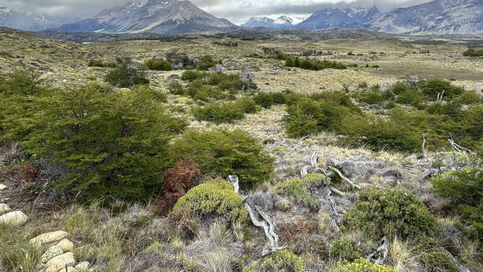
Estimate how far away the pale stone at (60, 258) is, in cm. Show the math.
Edges: (46, 263), (75, 262)
Physical span ≈ 37.0 cm
Apparent span = √((75 − 46)² + (263 − 262)²) = 29 px
Focal length ≈ 250 px
Depth = focal length × physical span / apparent span = 250 × 37.0 / 29 = 319.0 cm
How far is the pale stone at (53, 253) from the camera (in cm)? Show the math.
Edges: (40, 260), (61, 249)
Physical span ≈ 31.2 cm
Apparent span = √((61 − 40)² + (260 − 249)²) = 24 px
Depth = focal length × physical span / apparent span = 250 × 31.2 / 24 = 325.0 cm
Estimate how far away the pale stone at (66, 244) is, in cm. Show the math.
Edges: (60, 240), (72, 250)
Physical span ≈ 21.0 cm
Apparent span = √((72 − 60)² + (250 − 240)²) = 16 px
Depth = focal length × physical span / apparent span = 250 × 21.0 / 16 = 328.1 cm
